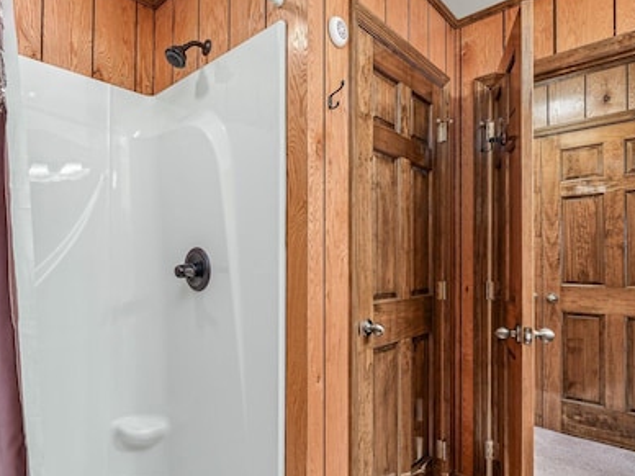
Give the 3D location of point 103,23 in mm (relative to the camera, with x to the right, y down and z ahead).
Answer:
(-991, -989, 1991)

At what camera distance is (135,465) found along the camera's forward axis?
1841 millimetres

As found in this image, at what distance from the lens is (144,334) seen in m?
1.93

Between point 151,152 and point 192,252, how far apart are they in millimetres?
573

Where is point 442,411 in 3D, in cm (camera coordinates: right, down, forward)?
(62, 86, 202)

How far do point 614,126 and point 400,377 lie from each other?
2.22 meters

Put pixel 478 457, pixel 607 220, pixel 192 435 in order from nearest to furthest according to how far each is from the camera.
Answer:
pixel 192 435
pixel 478 457
pixel 607 220

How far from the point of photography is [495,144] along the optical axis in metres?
2.00

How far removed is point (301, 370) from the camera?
135 cm

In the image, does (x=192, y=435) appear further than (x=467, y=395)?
No

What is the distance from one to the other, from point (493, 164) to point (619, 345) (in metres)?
1.63

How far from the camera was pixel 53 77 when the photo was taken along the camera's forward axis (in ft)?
5.72

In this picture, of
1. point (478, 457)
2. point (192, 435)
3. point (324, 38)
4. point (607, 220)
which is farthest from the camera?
point (607, 220)

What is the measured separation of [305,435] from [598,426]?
242 centimetres

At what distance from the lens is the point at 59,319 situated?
172 centimetres

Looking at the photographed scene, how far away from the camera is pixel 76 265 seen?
1786 mm

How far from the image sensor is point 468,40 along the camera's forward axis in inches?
87.6

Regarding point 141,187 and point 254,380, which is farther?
point 141,187

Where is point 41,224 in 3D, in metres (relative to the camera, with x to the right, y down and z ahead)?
(-1.12, -0.05, 1.71)

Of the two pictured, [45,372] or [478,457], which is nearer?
[45,372]

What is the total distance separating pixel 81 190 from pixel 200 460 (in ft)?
4.10

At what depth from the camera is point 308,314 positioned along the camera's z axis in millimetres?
1344

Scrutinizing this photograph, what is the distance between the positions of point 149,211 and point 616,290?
2.82 meters
